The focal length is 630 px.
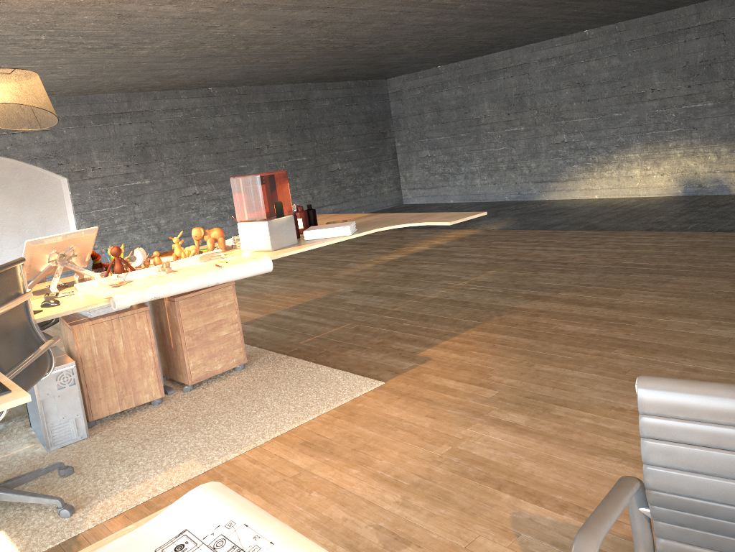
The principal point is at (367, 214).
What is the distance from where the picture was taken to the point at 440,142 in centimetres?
1225

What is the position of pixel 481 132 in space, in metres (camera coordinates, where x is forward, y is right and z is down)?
(11.48, 2.07, -1.48)

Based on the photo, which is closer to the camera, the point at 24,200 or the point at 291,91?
the point at 24,200

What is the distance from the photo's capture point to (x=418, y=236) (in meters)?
8.22

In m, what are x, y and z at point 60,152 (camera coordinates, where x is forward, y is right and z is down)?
(8.81, -4.27, -0.87)

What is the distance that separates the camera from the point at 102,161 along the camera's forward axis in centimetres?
918

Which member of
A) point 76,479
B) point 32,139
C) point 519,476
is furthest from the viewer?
point 32,139

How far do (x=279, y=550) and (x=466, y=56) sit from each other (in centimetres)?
1065

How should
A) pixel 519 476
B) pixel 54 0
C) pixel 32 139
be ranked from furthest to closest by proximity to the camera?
pixel 32 139 > pixel 54 0 > pixel 519 476

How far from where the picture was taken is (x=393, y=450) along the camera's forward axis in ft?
8.75

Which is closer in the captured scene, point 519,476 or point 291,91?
point 519,476

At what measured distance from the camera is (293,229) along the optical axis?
387 centimetres

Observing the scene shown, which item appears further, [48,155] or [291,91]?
[291,91]

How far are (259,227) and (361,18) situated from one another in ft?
10.9

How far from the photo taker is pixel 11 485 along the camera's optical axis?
2.60m

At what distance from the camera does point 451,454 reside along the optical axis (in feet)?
8.40

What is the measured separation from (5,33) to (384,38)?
4.20 meters

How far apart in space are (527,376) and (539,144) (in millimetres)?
7957

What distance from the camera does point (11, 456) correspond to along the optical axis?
3132mm

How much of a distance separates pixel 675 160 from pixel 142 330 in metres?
8.07

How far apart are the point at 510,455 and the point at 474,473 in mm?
189

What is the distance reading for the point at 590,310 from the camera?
4177mm

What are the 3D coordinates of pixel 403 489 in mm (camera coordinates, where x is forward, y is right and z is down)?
(2359, 132, 1022)
